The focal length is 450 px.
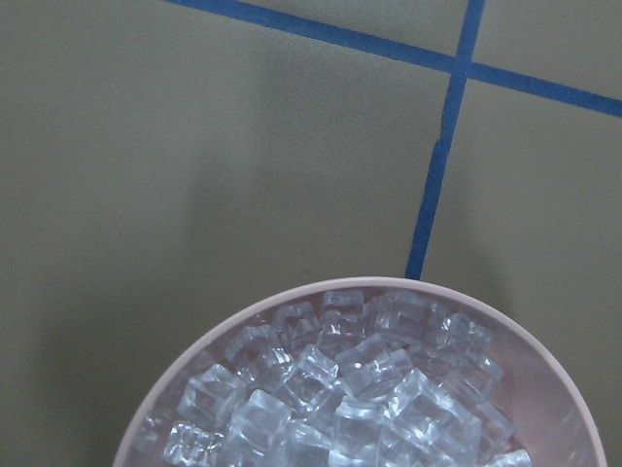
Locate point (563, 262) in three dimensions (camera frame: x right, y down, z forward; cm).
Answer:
(15.7, 1.9, 28.1)

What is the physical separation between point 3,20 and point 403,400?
298mm

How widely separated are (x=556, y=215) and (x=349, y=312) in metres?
0.153

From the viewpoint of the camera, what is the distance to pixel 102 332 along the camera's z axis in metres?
0.262

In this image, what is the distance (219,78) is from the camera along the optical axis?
10.26 inches

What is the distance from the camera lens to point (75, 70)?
0.836 feet

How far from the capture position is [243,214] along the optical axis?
265 millimetres

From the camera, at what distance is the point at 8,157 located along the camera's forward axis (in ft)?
0.834

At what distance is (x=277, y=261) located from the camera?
10.53 inches

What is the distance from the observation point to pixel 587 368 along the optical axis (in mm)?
285

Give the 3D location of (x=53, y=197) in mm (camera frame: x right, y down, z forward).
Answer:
(-148, -19, 257)

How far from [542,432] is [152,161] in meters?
0.248

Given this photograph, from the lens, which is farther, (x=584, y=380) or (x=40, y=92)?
(x=584, y=380)

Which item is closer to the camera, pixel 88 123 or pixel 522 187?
pixel 88 123

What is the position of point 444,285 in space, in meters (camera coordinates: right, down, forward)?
(0.081, 0.033, 0.276)

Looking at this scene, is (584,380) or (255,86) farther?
(584,380)

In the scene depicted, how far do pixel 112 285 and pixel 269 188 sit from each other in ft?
0.353

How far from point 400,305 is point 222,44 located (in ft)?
0.584

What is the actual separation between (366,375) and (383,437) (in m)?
0.030

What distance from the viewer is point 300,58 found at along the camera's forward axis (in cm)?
26.3

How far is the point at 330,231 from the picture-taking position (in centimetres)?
26.9
